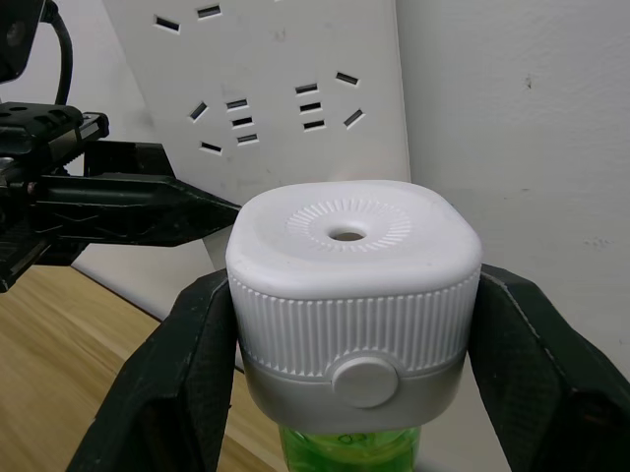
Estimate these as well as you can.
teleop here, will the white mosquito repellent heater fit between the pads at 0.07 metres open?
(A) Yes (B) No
A
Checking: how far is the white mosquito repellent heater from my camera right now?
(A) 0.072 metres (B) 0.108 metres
A
